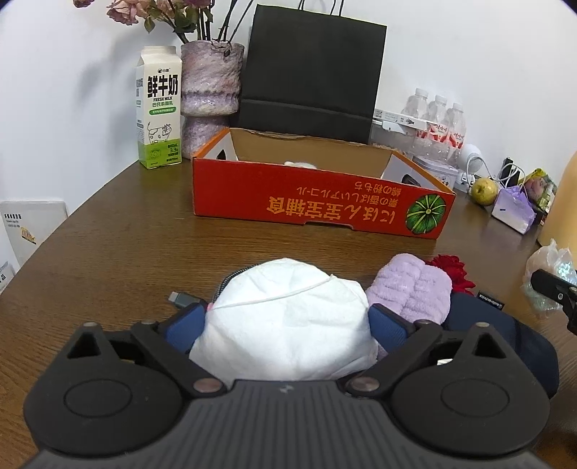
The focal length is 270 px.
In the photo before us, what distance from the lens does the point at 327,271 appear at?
249 millimetres

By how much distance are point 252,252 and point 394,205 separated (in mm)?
175

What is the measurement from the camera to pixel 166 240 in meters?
0.258

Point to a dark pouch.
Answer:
(505, 335)

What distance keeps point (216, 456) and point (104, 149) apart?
29.41 inches

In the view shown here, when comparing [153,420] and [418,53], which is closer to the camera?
[153,420]

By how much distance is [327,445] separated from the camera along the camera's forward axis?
4.0 centimetres

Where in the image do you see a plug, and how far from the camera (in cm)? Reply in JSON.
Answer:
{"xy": [180, 298], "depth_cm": 18.1}

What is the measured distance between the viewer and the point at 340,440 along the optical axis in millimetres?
41

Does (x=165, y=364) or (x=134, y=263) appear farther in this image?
(x=134, y=263)

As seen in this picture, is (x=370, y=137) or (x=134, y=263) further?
(x=370, y=137)

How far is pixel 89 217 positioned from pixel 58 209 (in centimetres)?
57.7

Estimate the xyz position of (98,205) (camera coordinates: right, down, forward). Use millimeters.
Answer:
(-262, -49, 305)

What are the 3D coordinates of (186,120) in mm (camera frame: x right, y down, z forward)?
(-200, -238, 469)

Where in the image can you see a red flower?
(450, 269)

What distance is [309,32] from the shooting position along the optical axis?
38.2 cm

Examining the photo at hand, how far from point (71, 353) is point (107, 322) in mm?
119

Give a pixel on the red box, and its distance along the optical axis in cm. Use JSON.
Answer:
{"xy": [317, 201], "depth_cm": 29.8}

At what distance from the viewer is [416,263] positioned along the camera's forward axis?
18.4 cm

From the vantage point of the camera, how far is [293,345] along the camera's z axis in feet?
0.399

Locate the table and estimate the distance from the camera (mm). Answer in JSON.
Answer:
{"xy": [126, 252], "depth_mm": 232}

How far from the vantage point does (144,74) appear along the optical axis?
1.115ft

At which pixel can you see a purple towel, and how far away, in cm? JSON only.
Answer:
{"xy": [414, 288], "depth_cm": 16.5}
